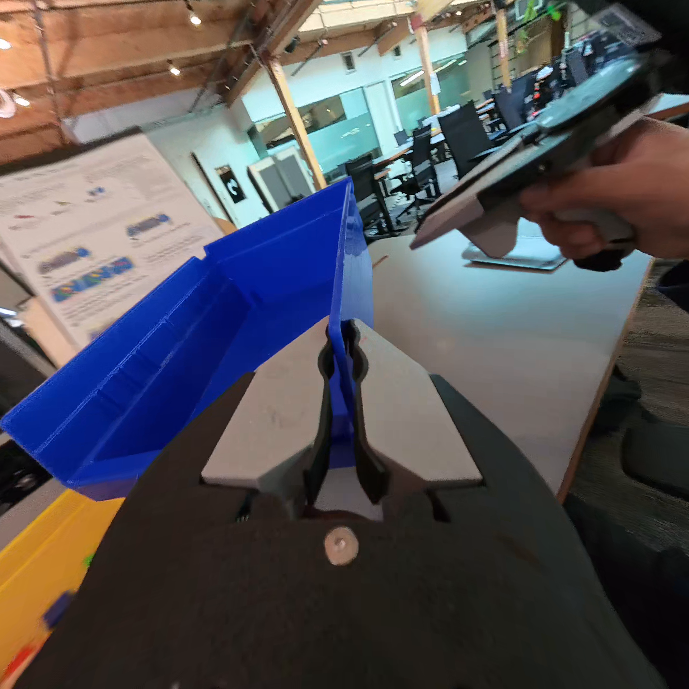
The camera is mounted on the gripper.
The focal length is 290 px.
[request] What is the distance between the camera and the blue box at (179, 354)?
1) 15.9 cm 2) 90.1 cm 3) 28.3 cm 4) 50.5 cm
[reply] 3) 28.3 cm
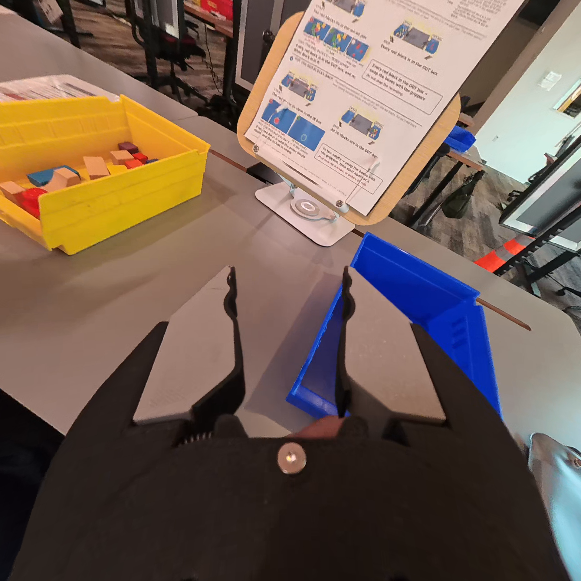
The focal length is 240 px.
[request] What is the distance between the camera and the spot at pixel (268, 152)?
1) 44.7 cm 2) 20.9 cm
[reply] 1) 44.7 cm
